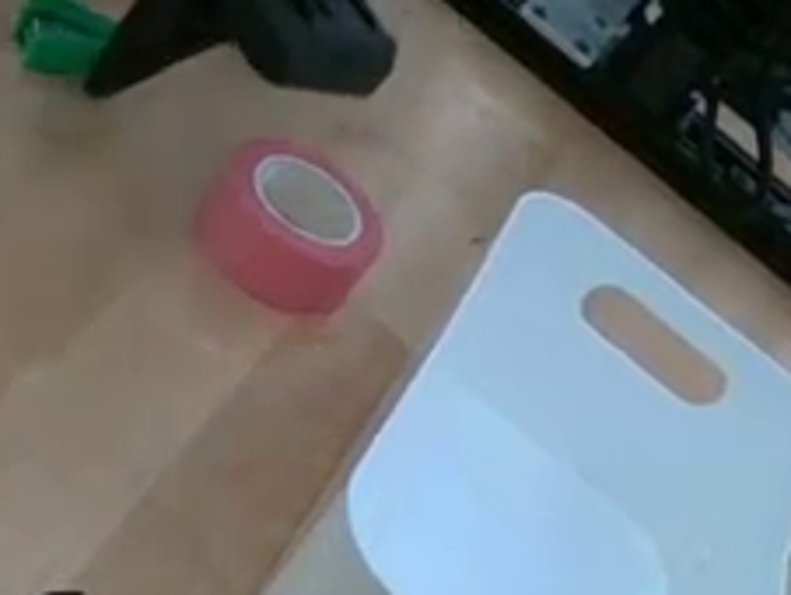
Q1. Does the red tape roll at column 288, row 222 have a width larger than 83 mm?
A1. No.

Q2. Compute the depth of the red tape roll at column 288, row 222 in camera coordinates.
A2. 37.9 cm.

